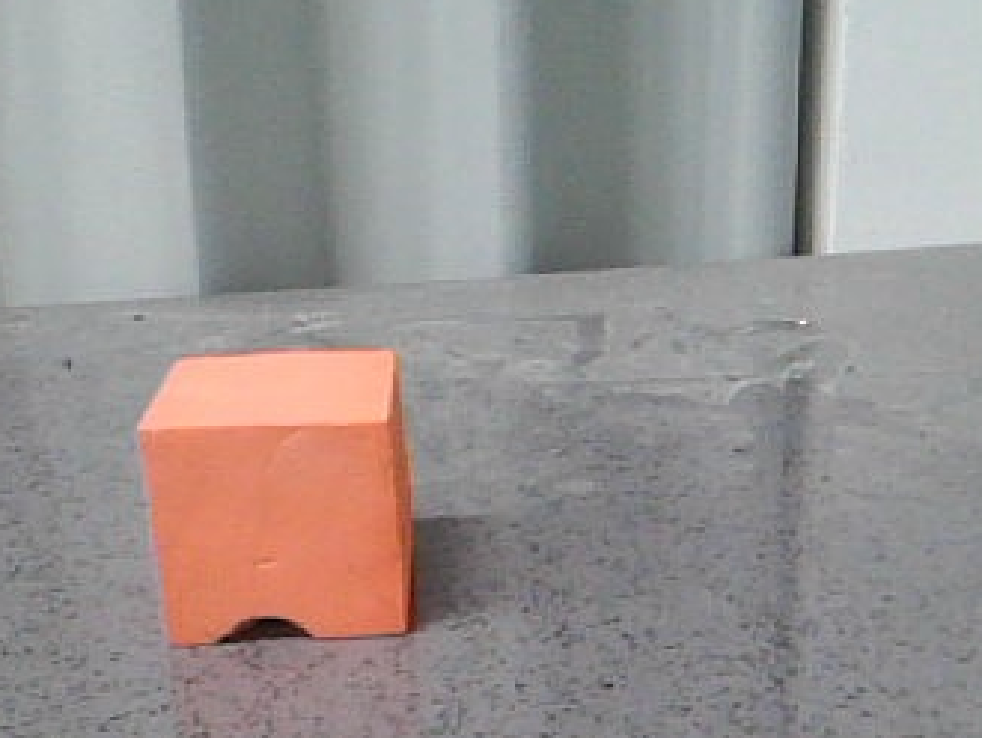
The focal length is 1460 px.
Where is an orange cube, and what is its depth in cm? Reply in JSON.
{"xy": [275, 453], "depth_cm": 35.5}
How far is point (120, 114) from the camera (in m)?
0.695
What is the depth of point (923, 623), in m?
0.369
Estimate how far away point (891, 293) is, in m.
0.663
